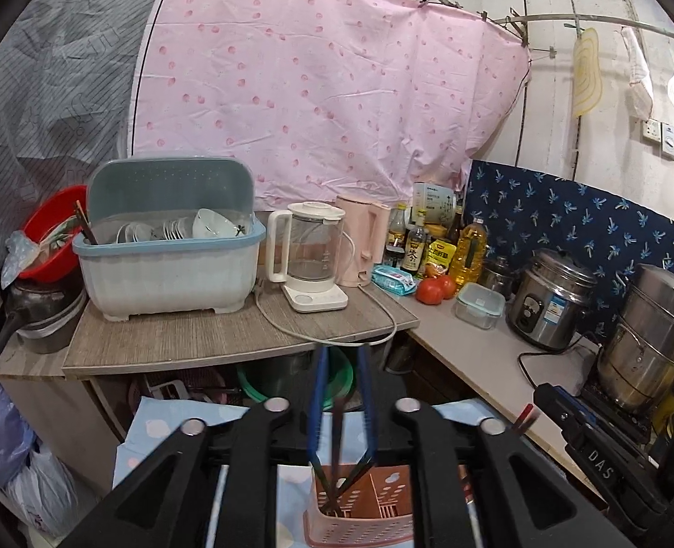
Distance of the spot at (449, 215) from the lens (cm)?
The spot at (449, 215) is at a depth of 114.1 centimeters.
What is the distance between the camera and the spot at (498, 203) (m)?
The estimated depth of the spot at (498, 203) from the camera is 1.014 meters.
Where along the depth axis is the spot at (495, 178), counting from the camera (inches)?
From the lens, the spot at (495, 178) is about 39.3 inches away.
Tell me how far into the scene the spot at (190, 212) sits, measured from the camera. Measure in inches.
The distance from the camera to the spot at (190, 212) is 24.3 inches.
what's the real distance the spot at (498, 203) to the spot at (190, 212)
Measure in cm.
Going straight from the spot at (498, 203) to the spot at (190, 212) covers 113.0 centimeters.
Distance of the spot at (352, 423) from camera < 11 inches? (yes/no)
no
